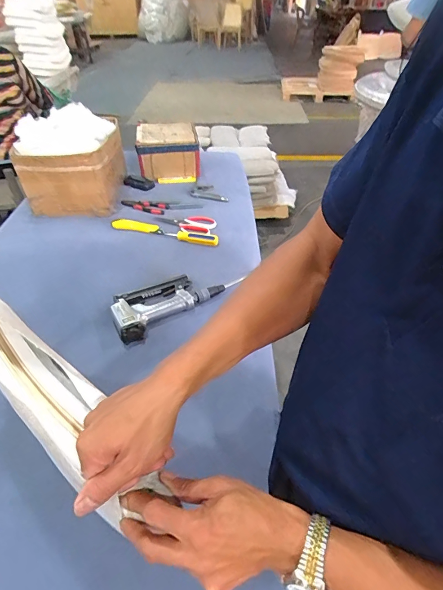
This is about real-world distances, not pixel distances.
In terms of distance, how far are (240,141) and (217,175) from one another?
159.9cm

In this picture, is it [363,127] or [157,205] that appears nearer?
[157,205]

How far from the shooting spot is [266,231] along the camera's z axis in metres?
2.307

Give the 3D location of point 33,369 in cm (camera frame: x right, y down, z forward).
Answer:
(-23.0, 9.2, 42.9)

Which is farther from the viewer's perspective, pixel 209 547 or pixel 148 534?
pixel 148 534

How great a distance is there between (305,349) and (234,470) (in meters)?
0.298

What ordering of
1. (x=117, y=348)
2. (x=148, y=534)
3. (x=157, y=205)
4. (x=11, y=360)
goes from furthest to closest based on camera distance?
1. (x=157, y=205)
2. (x=117, y=348)
3. (x=11, y=360)
4. (x=148, y=534)

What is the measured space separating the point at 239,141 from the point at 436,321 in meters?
2.728

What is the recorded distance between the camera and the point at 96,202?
1057 mm

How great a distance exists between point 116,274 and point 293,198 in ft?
6.202

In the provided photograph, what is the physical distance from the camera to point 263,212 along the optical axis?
232.3 cm

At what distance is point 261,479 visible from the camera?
0.554 meters

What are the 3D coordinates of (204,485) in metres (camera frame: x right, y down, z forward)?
(-0.016, 0.180, 0.330)

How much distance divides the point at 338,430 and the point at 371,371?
8.4cm

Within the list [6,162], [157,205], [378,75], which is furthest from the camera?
[378,75]

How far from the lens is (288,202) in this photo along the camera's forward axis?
2465 mm

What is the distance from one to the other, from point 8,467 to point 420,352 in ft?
1.903

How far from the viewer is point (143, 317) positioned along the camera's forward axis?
739 mm

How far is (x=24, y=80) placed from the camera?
1799 millimetres

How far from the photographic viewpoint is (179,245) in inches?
38.88

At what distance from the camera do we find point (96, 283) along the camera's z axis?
2.940ft

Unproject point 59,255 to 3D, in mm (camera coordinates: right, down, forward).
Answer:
(-451, -111, 980)

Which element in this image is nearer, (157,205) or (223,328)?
(223,328)
